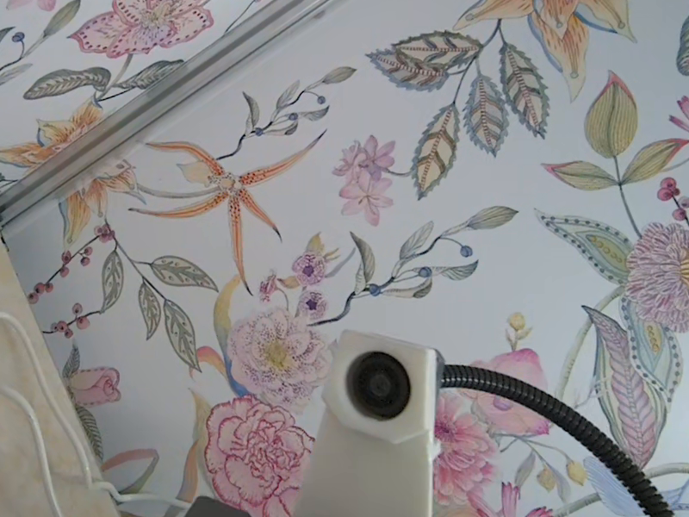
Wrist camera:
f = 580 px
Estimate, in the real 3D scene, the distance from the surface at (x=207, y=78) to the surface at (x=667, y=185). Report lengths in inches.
20.0 in
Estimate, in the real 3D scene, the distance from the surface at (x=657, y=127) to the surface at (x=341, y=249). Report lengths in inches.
13.5 in
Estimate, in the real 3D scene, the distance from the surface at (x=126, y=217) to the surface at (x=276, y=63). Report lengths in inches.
10.5 in
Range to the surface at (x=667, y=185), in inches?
28.0 in
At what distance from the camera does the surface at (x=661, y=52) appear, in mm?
718 mm
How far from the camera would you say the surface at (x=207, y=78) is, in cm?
70.4 cm
